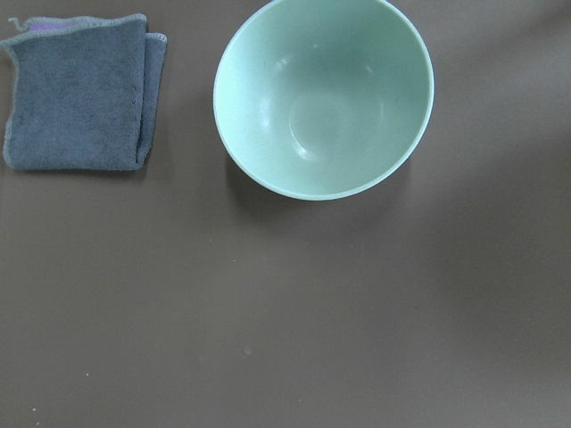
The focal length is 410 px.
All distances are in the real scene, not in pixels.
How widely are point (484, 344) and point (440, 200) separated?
0.332ft

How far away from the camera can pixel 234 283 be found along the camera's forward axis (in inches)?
12.14

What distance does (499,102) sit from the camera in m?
0.288

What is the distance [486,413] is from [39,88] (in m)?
0.419

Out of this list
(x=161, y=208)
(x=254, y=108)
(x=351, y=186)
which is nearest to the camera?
(x=351, y=186)

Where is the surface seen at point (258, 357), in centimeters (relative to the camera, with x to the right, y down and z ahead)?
(-2.1, 10.5, 30.0)

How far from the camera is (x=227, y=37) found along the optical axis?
32.8 cm

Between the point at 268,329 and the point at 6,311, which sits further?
the point at 6,311

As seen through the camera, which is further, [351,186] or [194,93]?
[194,93]

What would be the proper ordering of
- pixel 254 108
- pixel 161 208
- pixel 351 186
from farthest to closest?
1. pixel 161 208
2. pixel 254 108
3. pixel 351 186

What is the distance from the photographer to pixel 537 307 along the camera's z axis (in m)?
0.272

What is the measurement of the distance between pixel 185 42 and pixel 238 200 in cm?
13.8

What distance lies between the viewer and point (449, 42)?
298mm

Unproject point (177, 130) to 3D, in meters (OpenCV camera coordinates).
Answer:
(-0.087, -0.065, 0.327)

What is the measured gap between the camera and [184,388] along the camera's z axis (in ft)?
1.008

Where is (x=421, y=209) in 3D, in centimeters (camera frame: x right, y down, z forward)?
(9.5, -0.3, 29.0)

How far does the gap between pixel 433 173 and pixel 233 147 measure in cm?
14.1

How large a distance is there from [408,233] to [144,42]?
253mm

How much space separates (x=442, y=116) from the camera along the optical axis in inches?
11.56

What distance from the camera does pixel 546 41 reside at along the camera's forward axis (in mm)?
286

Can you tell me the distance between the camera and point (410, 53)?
25.2 cm

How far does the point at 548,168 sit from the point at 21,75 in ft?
1.368
